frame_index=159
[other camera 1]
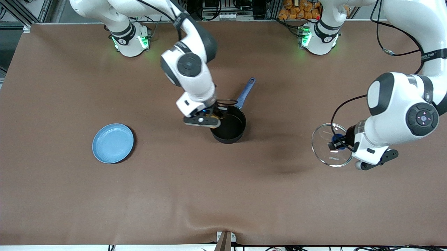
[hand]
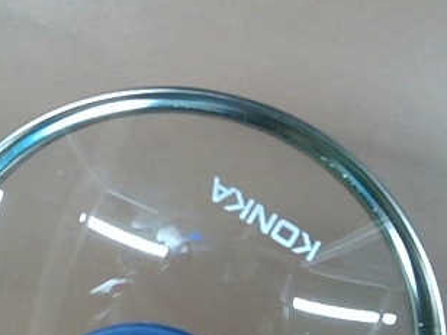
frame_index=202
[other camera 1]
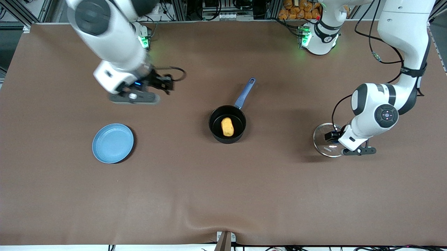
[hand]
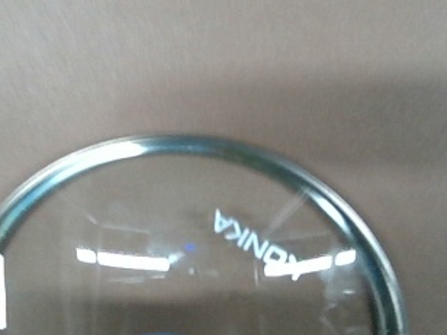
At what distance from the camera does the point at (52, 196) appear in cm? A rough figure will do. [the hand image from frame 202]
21 centimeters.
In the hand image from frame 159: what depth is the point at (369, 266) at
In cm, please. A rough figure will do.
36 centimeters.
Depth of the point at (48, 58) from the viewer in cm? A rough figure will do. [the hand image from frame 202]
20 centimeters.
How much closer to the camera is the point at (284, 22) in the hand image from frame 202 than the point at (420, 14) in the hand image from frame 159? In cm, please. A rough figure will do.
17 centimeters.
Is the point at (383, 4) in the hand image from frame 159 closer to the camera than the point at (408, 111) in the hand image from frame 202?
Nope.
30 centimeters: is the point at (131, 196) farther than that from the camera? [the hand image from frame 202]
Nope.
